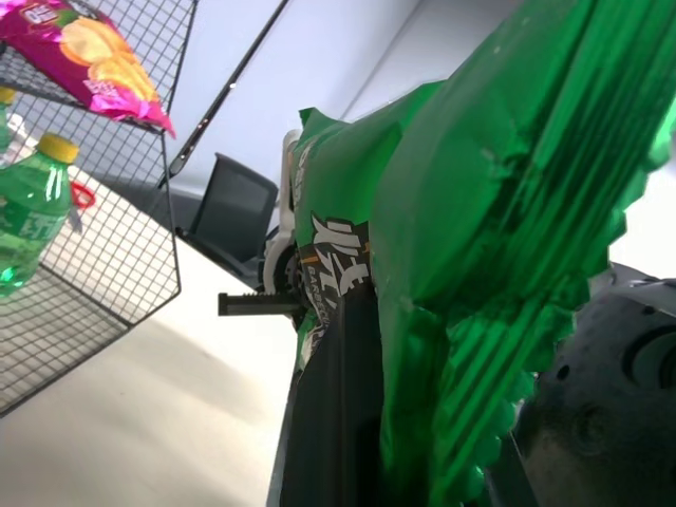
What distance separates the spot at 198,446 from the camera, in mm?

372 mm.

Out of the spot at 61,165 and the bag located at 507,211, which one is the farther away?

The spot at 61,165.

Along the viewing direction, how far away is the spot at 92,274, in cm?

49.1 cm.

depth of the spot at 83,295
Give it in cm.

44.8 cm.

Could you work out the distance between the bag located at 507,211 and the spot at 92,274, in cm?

54.1 cm.

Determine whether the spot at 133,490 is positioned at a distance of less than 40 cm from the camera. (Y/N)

Y.

